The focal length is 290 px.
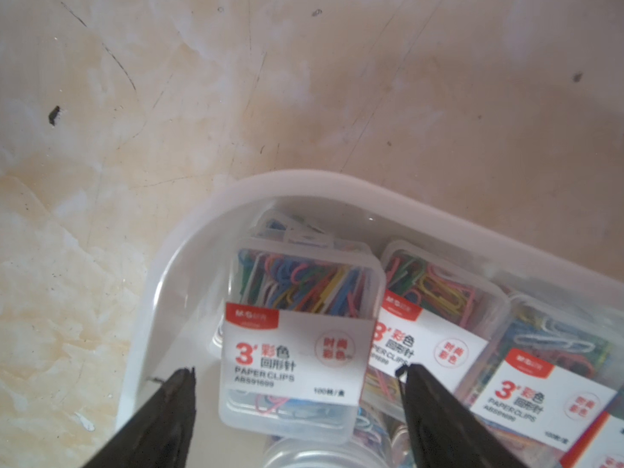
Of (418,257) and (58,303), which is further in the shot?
(58,303)

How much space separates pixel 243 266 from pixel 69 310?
0.150m

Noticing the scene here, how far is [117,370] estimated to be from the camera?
176mm

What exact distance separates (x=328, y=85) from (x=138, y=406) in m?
0.146

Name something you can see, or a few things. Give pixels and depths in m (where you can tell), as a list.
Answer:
- paper clips [300, 286]: 0.095 m
- storage box [282, 179]

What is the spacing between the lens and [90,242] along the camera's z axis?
15.5cm

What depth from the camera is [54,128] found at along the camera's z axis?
0.139 metres

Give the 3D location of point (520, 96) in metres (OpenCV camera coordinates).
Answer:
(0.084, -0.052, 0.121)

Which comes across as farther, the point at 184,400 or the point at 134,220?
the point at 134,220

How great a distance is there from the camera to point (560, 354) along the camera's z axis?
0.121 meters

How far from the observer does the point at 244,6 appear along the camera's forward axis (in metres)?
0.119

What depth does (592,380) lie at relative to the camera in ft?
0.399

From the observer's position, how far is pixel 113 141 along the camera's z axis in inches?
5.47

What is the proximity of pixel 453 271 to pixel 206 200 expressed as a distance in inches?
4.55

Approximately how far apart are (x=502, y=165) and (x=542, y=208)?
26mm

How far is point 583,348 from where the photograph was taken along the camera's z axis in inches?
4.77

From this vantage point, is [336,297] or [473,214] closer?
[336,297]

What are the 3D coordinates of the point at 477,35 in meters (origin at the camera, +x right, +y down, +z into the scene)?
(0.065, -0.074, 0.117)
